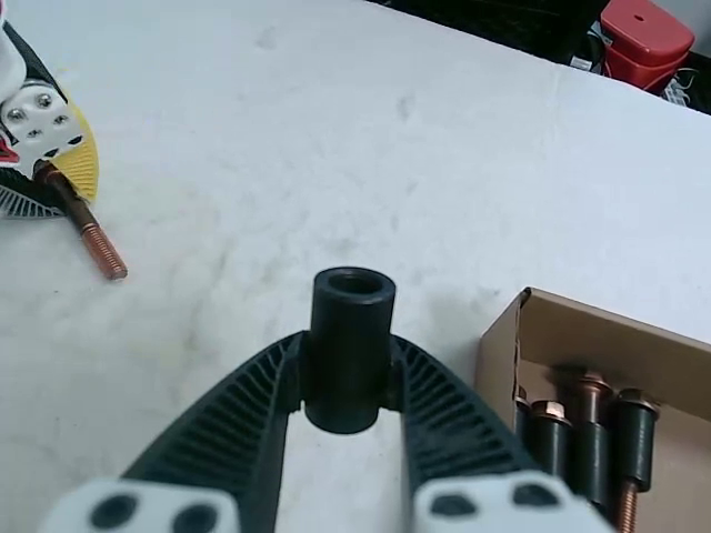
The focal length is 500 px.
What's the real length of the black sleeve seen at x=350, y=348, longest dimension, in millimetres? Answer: At its longest, the black sleeve seen at x=350, y=348 measures roughly 43 millimetres.
